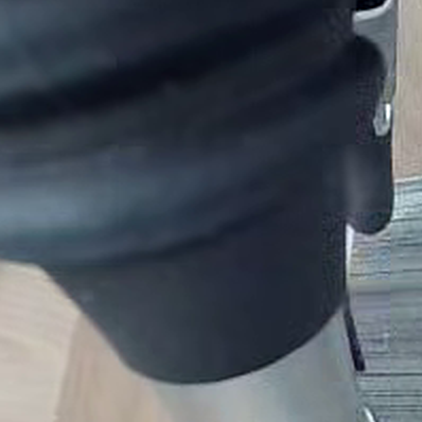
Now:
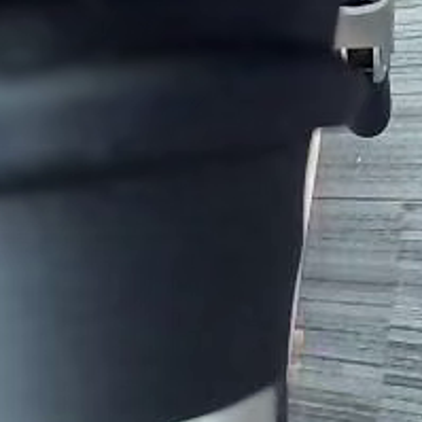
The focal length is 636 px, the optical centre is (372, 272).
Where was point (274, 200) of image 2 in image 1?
on the gripper
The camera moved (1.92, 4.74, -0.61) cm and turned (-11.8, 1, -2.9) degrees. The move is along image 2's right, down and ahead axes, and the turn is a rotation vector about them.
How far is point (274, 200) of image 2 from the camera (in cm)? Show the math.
In image 1: it moves with the camera, so can't triangulate
Depth by eye ~ 6.1 cm
